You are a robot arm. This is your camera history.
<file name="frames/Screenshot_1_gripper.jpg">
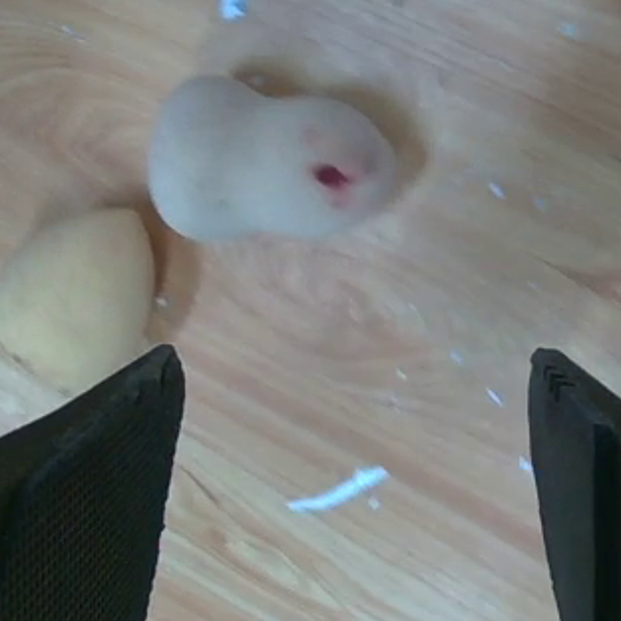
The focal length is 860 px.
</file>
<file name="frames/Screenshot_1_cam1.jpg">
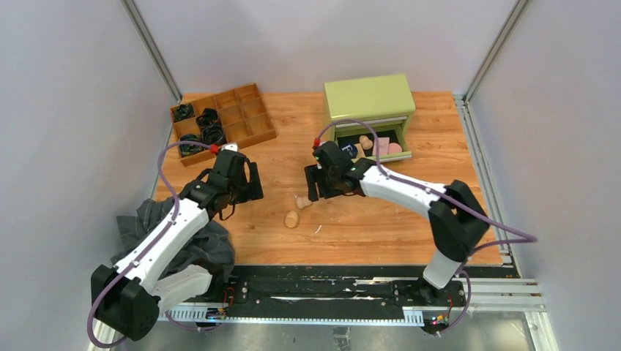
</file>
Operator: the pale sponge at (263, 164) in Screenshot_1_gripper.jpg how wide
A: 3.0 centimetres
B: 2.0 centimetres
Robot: A
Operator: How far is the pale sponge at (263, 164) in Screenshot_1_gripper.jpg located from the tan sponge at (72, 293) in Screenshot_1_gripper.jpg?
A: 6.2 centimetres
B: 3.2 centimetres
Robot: A
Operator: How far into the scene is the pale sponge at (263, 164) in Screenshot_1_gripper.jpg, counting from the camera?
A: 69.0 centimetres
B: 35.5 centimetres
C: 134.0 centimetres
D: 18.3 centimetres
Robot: D
